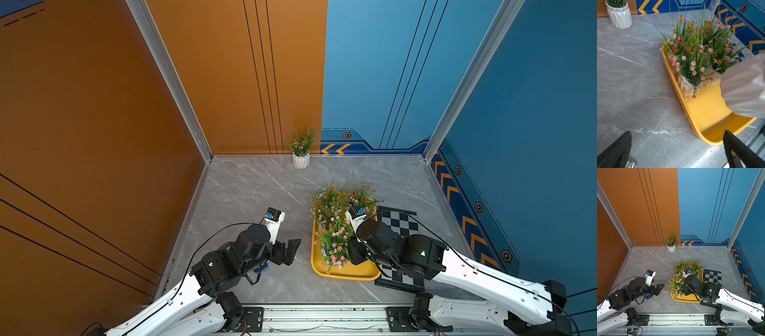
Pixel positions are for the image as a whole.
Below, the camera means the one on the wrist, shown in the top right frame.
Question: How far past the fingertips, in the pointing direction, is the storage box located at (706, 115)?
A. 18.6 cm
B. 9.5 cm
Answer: A

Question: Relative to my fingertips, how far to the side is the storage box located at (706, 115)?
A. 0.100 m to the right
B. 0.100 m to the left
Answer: A

